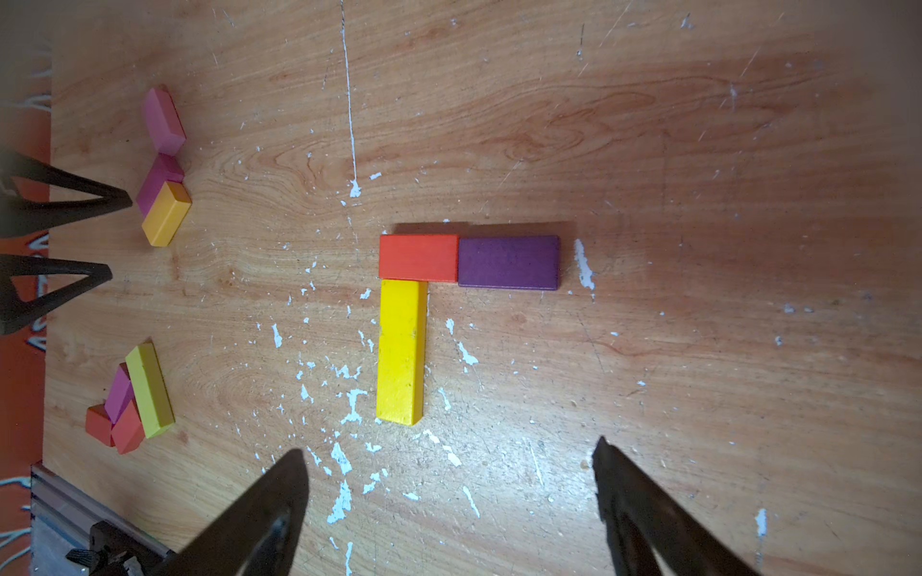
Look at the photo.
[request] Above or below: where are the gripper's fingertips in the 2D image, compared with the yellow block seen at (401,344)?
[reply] The gripper's fingertips appear below the yellow block seen at (401,344) in the 2D image.
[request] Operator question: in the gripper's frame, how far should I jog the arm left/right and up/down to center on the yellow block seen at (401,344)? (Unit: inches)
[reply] It's 1.4 in to the left and 1.8 in down in the gripper's frame.
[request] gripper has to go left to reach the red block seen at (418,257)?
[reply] Yes
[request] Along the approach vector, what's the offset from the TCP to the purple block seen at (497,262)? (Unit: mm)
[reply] Close to 114 mm.
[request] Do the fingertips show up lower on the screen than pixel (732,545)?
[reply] No.
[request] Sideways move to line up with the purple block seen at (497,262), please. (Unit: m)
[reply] It comes to 0.026 m to the right.
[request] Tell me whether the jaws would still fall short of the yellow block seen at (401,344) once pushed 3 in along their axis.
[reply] Yes
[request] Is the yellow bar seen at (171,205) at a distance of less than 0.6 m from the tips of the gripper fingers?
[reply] Yes
